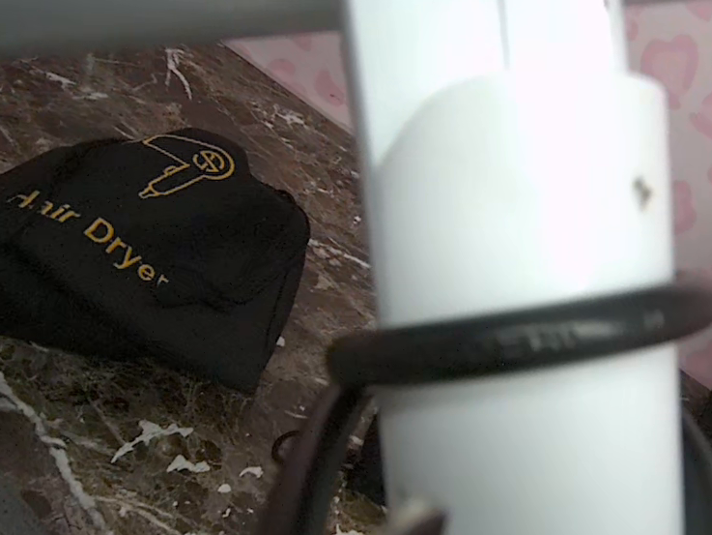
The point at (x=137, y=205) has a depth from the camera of 43.0 centimetres.
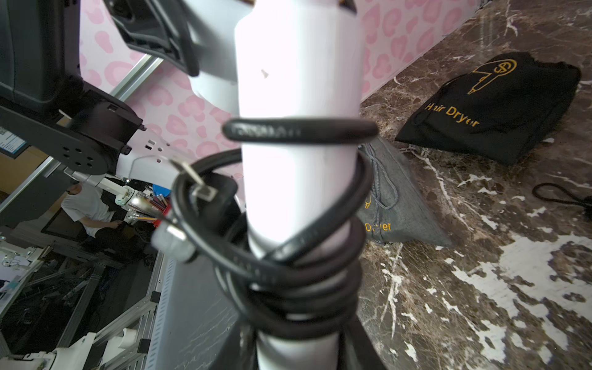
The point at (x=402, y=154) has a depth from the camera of 34.9 centimetres.
